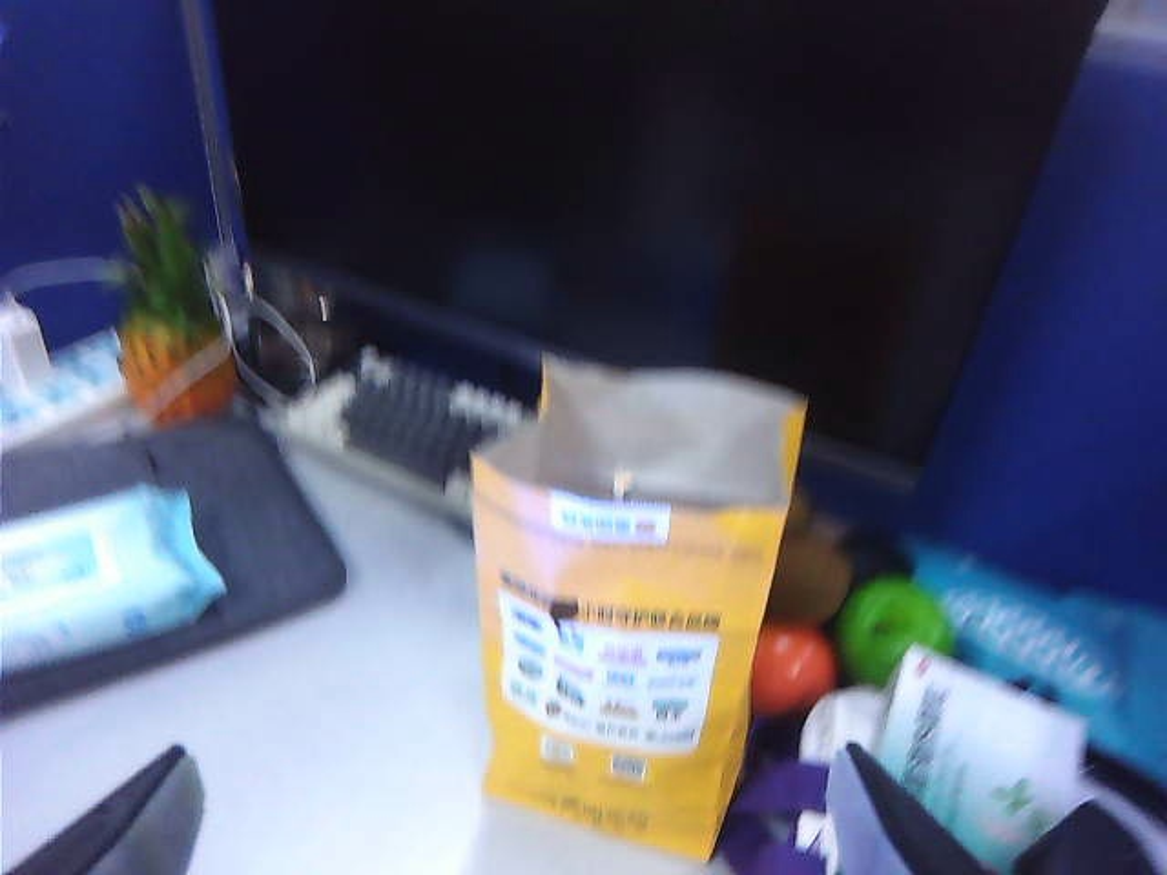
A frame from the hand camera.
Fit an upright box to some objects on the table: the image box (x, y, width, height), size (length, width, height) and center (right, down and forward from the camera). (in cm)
1. yellow paper bag: [472, 361, 332, 498], [15.4, 11.4, 28.2], [2.0, 11.4, 48.5] cm

